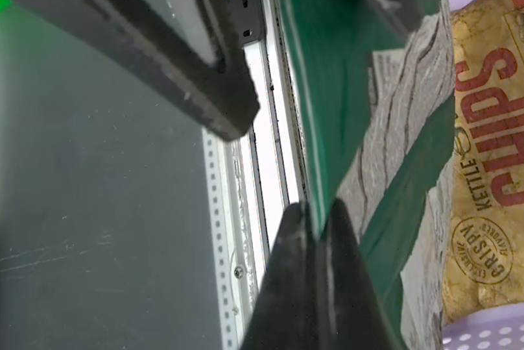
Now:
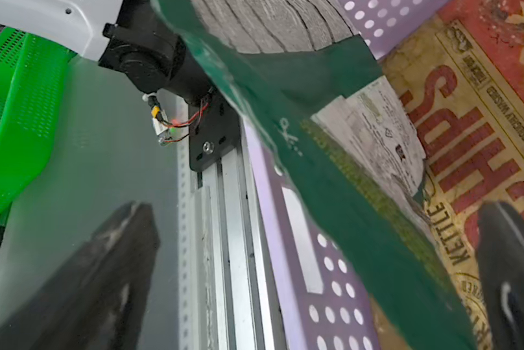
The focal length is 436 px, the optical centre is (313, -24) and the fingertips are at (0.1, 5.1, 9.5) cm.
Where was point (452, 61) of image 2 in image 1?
[516, 48]
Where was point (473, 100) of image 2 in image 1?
out of view
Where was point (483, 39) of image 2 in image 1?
out of view
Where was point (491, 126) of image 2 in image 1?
out of view
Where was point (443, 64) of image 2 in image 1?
[506, 48]
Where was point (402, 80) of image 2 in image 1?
[461, 49]
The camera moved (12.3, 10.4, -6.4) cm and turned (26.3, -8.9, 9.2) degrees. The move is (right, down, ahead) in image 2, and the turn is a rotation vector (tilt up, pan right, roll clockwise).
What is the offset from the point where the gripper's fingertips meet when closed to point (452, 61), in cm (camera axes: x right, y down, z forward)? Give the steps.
Same point in image 1: (516, 48)
Lens distortion: small
Corrected for the turn = (516, 48) rotated by (-26.3, 8.9, -9.2) degrees = (692, 255)
Shift in x = 692 - 452 = 240 px
Pixels from centre = 692 - 313 = 379 px
Depth = (focal length · move right - pixels from centre · move ahead) / shift = (436 · 12.3 - 379 · (-6.4)) / 240 = (5362.8 - (-2425.6)) / 240 = 7788.4 / 240 = 32.5 cm
Right of the camera ≈ 10.3 cm
Down from the camera ≈ 5.9 cm
Offset = (right, down, depth) - fingertips = (10.3, 5.9, 32.5) - (0.1, 5.1, 9.5) = (10.2, 0.8, 23.0) cm
Between the fingers? no
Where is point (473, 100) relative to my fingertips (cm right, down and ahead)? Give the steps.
Same point in image 1: out of view, so can't triangulate
Depth by eye ≈ 31.1 cm
Right of the camera ≈ 11.4 cm
Down from the camera ≈ 8.3 cm
Offset = (right, down, depth) - fingertips = (11.4, 8.3, 31.1) - (0.1, 5.1, 9.5) = (11.3, 3.2, 21.6) cm
Between the fingers? no
